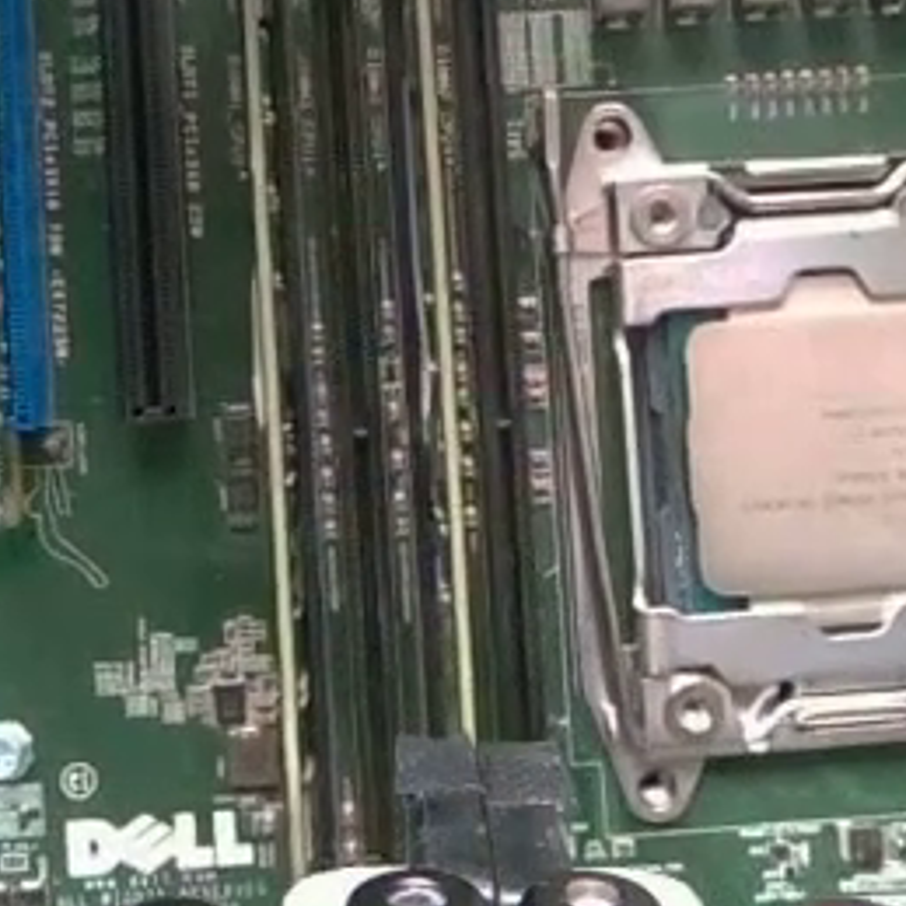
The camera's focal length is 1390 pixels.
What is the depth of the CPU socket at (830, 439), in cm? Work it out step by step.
True size ≈ 8.3 cm
Opposite edges: (808, 164), (855, 746)
Size in pixels = √((855 - 808)² + (746 - 164)²) = 584 px
Depth = focal length · true size / size in pixels = 1390 · 8.3 / 584 = 19.8 cm
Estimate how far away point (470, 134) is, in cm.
20.1
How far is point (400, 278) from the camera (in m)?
0.199
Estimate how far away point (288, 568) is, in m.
0.197
